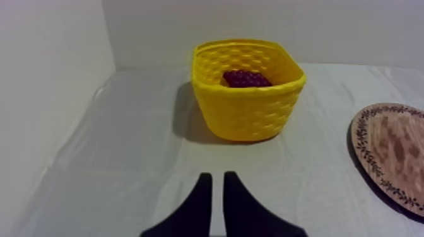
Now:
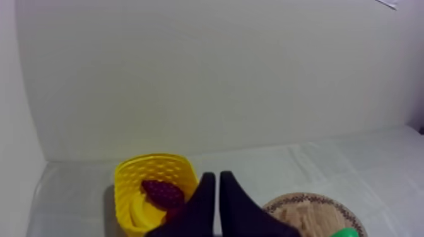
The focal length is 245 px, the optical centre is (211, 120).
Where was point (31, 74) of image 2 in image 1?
out of view
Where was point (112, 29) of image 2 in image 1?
out of view
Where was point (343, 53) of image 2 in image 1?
out of view
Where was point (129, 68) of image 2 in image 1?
out of view
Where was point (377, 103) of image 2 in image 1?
out of view
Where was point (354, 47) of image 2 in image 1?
out of view
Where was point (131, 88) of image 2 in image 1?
out of view
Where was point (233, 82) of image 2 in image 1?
out of view
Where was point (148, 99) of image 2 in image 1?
out of view
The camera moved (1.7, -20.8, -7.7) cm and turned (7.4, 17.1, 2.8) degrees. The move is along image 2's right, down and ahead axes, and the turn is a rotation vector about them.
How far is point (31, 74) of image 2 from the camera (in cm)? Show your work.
Same point in image 1: out of view, so can't triangulate
Depth by eye ≈ 54.7 cm
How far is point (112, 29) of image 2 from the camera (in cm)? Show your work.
Same point in image 1: out of view, so can't triangulate
Depth by eye ≈ 55.1 cm
